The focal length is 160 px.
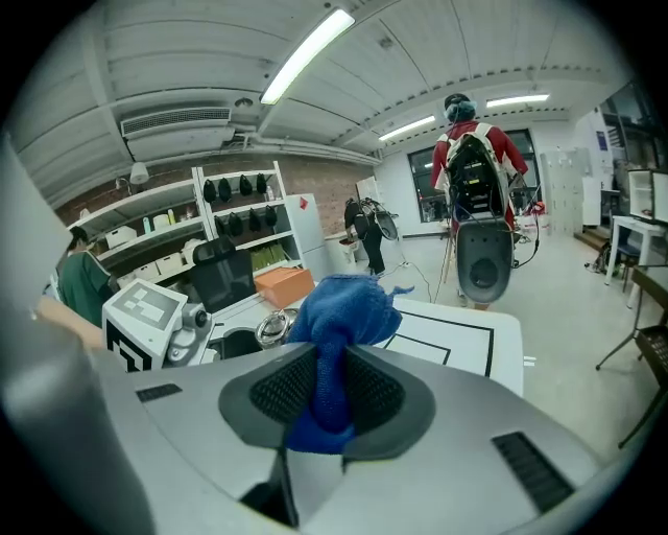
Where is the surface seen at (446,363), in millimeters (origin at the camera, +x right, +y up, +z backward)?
(161, -139, -174)

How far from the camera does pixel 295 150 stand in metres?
2.68

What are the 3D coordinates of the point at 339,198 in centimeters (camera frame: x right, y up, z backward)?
(18.1, 170.7, -382.5)

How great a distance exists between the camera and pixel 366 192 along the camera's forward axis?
13.308ft

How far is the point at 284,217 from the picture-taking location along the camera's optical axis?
85.79 inches

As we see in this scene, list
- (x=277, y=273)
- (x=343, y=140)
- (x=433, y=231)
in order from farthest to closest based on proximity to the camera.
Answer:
1. (x=433, y=231)
2. (x=343, y=140)
3. (x=277, y=273)

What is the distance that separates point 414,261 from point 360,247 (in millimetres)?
1165

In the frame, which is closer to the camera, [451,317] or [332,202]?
[451,317]

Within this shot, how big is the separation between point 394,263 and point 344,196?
2218 millimetres

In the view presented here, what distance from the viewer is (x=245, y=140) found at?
1.87 m

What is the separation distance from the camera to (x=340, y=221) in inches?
150.29

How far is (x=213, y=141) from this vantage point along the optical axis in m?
1.60

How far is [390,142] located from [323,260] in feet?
14.12

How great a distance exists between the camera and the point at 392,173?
15.148 feet

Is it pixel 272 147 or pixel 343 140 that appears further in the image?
pixel 343 140

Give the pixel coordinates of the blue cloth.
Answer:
[344,312]

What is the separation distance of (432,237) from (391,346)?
15.743ft

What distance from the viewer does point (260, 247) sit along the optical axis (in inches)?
85.27
